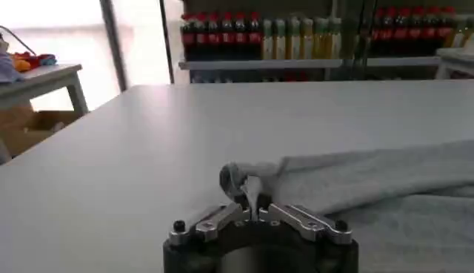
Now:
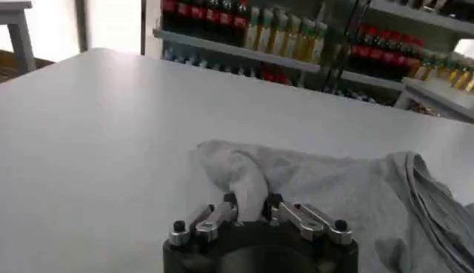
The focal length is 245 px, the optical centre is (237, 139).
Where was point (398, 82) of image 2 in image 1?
[433, 56]
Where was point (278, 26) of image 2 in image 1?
[291, 32]
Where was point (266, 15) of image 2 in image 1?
[279, 24]
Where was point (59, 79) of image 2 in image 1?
[109, 115]
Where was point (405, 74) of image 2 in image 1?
[439, 46]
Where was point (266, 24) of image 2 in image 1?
[280, 33]
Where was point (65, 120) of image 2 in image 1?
[118, 143]
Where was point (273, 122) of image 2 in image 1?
[293, 115]
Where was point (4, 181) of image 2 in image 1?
[83, 189]
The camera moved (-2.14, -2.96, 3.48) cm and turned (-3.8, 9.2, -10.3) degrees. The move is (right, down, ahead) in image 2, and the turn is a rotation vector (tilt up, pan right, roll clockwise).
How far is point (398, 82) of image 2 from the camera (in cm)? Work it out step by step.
Same point in image 1: (433, 56)
Lens distortion: small
Corrected for the turn = (433, 56) rotated by (3.8, -9.2, 10.3) degrees = (390, 78)
Parallax in x = 390 - 398 = -8 px, too small to triangulate
Estimated depth ≈ 137.4 cm
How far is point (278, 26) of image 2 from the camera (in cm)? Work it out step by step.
Same point in image 1: (291, 32)
Lens distortion: small
Corrected for the turn = (291, 32) rotated by (3.8, -9.2, 10.3) degrees = (272, 24)
Parallax in x = 272 - 278 = -6 px, too small to triangulate
Estimated depth ≈ 124.8 cm
